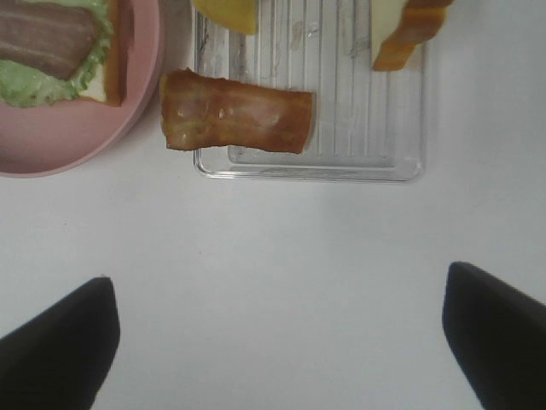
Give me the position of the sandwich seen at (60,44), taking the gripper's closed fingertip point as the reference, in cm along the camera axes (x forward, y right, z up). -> 16.7, -14.2, 12.8
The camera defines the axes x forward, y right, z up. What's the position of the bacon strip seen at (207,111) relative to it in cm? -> 25.3, -3.9, 4.6
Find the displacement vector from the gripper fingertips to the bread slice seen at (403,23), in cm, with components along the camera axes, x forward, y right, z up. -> 7.5, 5.9, 10.7
